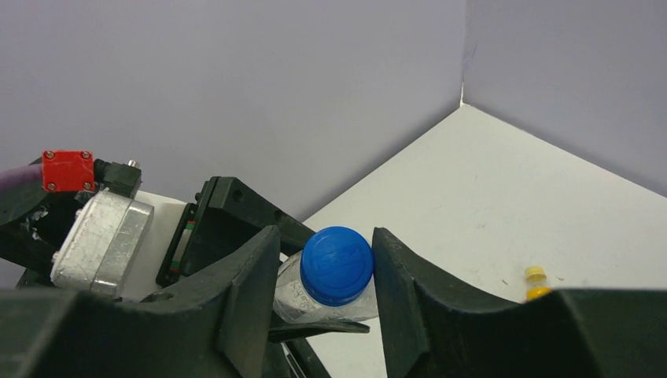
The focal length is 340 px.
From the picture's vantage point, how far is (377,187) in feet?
2.733

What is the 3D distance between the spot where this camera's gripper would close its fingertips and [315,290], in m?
0.029

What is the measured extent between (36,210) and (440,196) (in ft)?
2.352

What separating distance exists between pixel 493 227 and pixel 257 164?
491mm

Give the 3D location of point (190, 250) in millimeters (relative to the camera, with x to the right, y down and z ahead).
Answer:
(-78, 34, 190)

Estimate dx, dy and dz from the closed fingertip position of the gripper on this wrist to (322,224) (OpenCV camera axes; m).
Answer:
(-0.016, 0.066, 0.648)

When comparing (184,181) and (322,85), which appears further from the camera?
(322,85)

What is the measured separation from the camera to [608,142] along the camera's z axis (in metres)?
0.686

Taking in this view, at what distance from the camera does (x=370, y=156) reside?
84.3 centimetres

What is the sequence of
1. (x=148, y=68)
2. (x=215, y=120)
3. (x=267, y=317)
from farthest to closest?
(x=215, y=120) → (x=148, y=68) → (x=267, y=317)

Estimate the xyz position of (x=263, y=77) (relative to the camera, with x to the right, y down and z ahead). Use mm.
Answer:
(-111, -184, 566)

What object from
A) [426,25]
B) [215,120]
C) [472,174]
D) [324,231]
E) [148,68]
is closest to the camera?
[324,231]

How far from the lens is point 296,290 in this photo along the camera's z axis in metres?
0.189

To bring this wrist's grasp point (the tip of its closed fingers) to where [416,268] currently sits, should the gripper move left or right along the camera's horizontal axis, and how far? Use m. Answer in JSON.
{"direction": "right", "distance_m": 0.026}

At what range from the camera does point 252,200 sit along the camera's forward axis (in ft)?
0.697

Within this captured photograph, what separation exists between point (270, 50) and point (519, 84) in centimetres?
57.6

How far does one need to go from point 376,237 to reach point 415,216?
2.132 feet

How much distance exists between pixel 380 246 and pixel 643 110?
2.429 ft

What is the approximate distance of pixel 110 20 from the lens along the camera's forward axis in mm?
409

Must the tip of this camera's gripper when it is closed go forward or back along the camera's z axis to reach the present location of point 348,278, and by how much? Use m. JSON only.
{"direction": "back", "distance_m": 0.020}

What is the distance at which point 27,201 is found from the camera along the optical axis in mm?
188

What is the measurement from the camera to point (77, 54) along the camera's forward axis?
409 millimetres

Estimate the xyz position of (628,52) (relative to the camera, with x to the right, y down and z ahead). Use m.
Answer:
(0.501, -0.229, 0.568)

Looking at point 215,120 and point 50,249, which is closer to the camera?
point 50,249

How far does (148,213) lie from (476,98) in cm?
92.2

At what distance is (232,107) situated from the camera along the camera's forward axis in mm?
562
